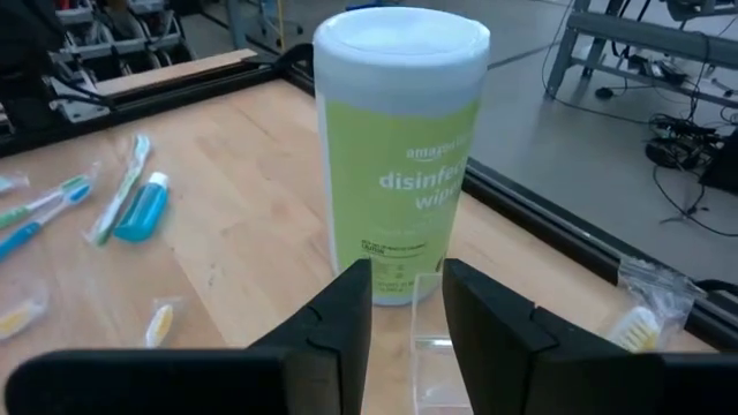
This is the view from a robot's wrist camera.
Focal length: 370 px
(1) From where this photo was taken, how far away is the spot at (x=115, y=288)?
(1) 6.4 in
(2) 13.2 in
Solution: (2) 13.2 in
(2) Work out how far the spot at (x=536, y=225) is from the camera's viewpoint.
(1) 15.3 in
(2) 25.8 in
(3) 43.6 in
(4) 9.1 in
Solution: (1) 15.3 in
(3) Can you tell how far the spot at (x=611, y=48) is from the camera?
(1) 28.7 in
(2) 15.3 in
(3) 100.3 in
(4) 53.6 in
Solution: (3) 100.3 in
